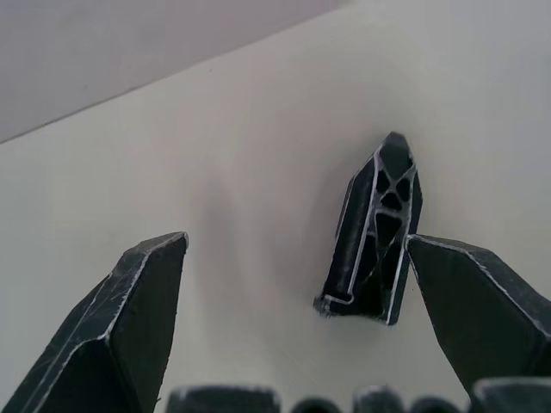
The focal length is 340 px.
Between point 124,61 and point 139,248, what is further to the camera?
point 124,61

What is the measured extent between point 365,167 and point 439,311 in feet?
0.199

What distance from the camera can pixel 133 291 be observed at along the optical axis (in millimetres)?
65

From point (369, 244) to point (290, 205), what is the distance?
36 millimetres

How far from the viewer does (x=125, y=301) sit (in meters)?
0.063

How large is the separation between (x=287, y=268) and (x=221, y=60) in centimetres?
10.3

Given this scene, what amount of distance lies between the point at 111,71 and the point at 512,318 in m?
0.184

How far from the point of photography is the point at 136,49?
0.168m

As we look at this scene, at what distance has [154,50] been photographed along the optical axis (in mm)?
167

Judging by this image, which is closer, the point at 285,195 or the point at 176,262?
the point at 176,262

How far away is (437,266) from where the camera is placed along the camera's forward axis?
0.087 metres

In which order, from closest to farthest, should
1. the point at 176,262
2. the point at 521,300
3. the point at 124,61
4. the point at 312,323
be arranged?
the point at 521,300 → the point at 176,262 → the point at 312,323 → the point at 124,61

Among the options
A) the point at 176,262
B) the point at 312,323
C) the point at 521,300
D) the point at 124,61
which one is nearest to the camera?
the point at 521,300

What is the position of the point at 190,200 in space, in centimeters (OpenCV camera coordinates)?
(-3.7, -0.2, 14.2)

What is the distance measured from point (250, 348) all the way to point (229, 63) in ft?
0.415

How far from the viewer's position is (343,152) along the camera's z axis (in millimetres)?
143

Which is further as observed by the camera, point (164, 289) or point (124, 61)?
point (124, 61)

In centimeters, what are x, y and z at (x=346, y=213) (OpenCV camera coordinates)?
(2.6, 0.3, 12.9)

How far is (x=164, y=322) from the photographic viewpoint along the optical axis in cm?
8.0

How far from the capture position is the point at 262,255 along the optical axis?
134 millimetres

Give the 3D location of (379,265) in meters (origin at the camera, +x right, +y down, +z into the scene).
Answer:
(0.035, 0.021, 0.119)

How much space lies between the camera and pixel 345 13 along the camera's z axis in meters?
0.162
